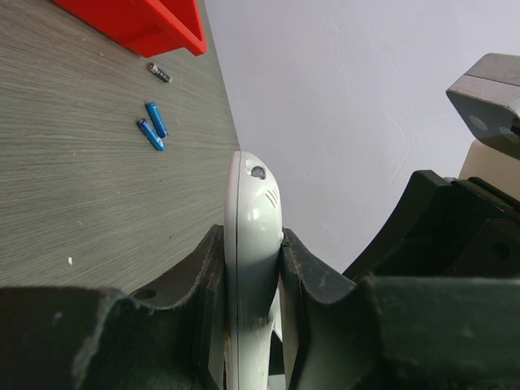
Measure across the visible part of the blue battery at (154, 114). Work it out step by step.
Physical span ≈ 4.2 cm
Endpoints: (149, 102), (164, 136)
Span in pixels = √((164 - 149)² + (136 - 102)²) = 37 px
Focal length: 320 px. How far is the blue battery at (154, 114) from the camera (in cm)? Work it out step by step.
Distance from the camera = focal length × physical span / span in pixels = 320 × 4.2 / 37 = 36.3 cm
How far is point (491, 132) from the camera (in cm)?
14.2
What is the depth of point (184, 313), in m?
0.057
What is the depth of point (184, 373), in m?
0.064
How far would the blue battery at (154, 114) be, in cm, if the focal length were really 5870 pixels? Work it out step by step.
Distance from the camera = focal length × physical span / span in pixels = 5870 × 4.2 / 37 = 666.3 cm
